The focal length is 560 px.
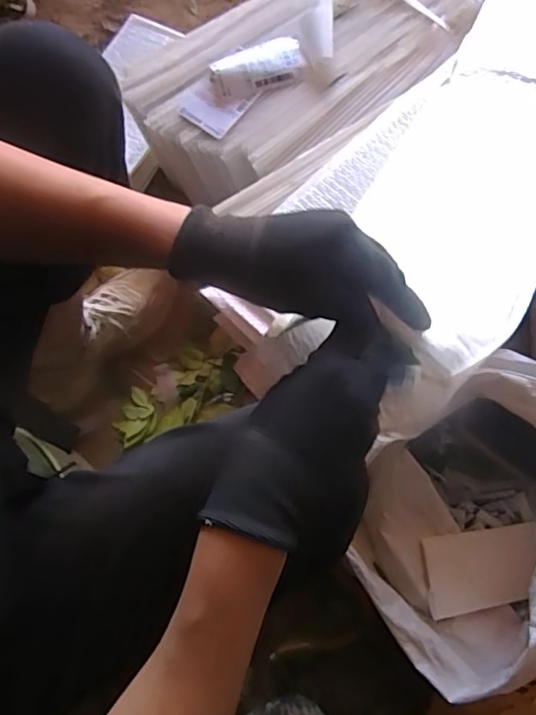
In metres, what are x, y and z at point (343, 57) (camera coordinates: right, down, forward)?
(0.111, -0.410, 0.774)

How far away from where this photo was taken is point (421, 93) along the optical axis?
2.179 ft

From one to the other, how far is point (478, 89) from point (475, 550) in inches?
20.84

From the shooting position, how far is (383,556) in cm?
55.7

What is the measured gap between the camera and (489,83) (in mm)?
642

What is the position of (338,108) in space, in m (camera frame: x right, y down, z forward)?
(0.102, -0.333, 0.755)

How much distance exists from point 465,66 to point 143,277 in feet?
1.704

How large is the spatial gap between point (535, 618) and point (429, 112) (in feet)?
1.844

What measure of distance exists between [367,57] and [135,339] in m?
0.511

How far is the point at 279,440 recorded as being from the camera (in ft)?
1.076

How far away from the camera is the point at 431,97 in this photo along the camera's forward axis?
2.164 feet

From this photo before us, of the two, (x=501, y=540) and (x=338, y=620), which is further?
(x=338, y=620)

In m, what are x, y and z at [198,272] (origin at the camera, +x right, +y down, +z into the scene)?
(-0.041, -0.055, 0.374)

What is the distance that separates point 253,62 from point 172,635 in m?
0.717

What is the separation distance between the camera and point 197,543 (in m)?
0.320

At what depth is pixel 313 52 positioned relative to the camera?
0.764 metres

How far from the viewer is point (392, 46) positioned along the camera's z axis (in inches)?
30.19

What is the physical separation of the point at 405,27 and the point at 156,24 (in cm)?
44.1

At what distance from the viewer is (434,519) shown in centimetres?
57.3
